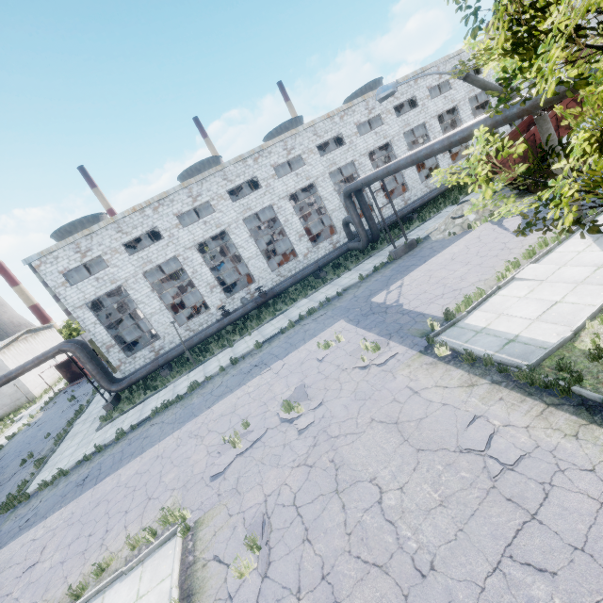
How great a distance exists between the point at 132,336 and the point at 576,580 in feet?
122

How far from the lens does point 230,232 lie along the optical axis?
2520 cm

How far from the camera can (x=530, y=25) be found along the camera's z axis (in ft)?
14.1

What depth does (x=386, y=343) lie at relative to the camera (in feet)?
35.9

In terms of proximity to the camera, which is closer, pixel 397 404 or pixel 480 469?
pixel 480 469

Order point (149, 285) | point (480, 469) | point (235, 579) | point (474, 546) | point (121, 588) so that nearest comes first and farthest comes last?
1. point (474, 546)
2. point (480, 469)
3. point (235, 579)
4. point (121, 588)
5. point (149, 285)

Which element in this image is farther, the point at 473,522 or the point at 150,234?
the point at 150,234

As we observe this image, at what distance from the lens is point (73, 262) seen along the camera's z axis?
2189 centimetres

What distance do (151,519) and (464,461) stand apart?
8786 mm

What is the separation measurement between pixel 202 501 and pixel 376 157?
7558 centimetres

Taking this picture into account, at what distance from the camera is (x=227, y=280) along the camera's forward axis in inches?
1576

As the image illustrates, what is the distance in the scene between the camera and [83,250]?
21984mm

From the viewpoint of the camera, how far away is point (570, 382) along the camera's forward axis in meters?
6.03

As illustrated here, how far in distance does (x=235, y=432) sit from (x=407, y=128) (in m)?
31.3

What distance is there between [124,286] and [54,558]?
689 inches

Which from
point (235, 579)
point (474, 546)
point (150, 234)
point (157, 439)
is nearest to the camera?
point (474, 546)

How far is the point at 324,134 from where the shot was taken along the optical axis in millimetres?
26781

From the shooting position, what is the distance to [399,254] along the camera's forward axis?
742 inches

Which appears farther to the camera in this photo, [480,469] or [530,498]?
[480,469]

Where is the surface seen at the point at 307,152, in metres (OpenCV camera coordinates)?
(0.54, -13.12, 26.48)

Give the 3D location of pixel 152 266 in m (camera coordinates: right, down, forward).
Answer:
(-11.69, -2.76, 23.59)

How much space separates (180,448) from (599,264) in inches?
611

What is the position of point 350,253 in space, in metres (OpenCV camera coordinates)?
(4.02, -3.94, 24.97)
